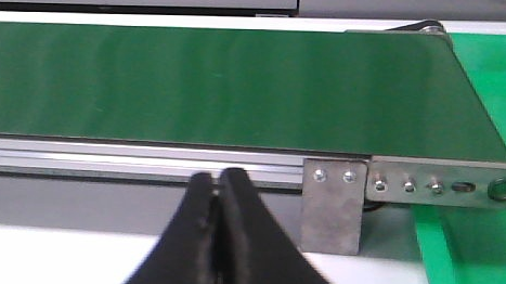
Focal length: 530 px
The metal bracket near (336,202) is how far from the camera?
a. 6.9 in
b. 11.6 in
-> b.
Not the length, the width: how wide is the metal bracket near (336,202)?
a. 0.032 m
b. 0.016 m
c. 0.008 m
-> a.
